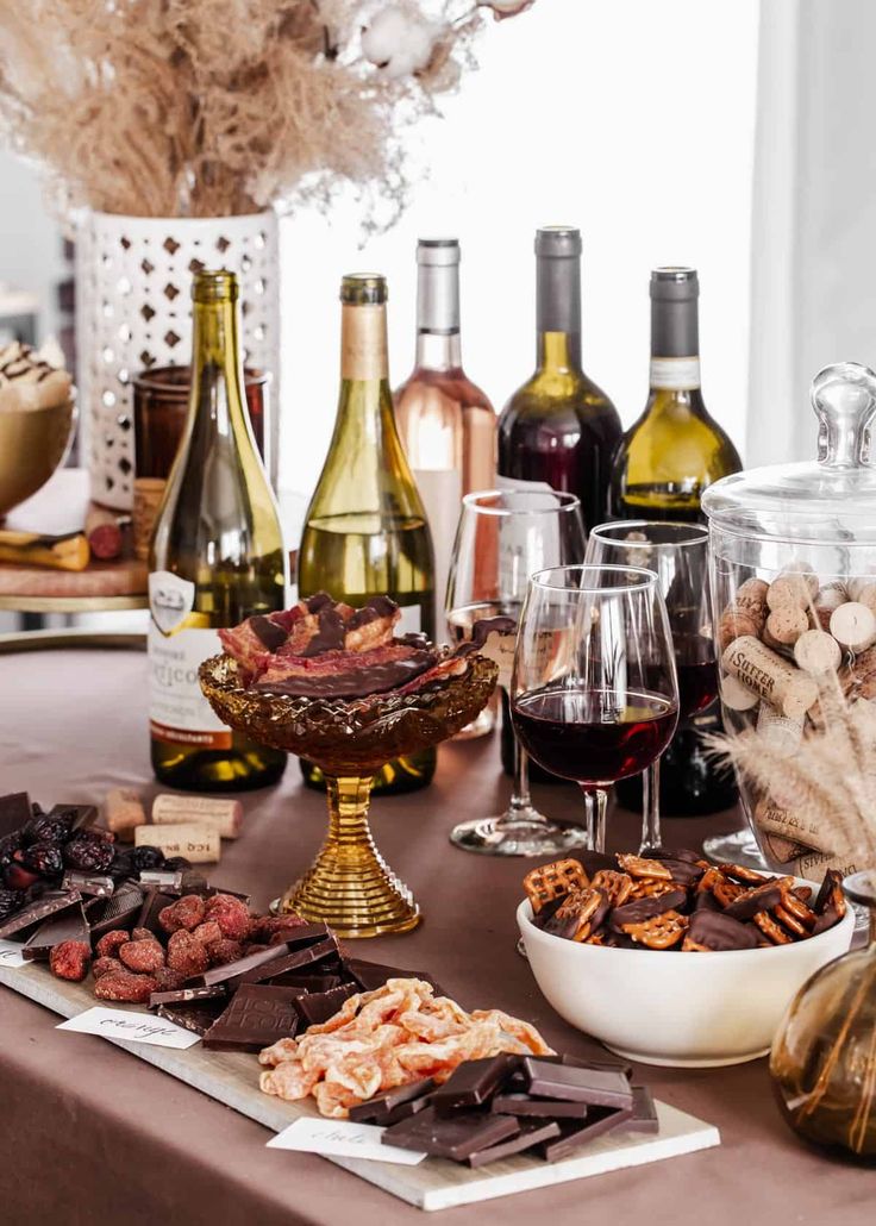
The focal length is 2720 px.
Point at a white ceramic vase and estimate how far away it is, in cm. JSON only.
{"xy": [160, 320], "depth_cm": 180.9}
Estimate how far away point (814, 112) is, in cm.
206.1
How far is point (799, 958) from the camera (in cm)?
122.3
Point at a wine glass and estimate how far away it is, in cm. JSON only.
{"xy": [501, 589], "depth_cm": 152.1}
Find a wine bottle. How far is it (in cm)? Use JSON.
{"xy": [675, 492], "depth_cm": 157.4}
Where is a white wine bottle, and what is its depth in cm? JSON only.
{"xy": [211, 562], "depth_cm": 163.0}
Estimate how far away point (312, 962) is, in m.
1.29
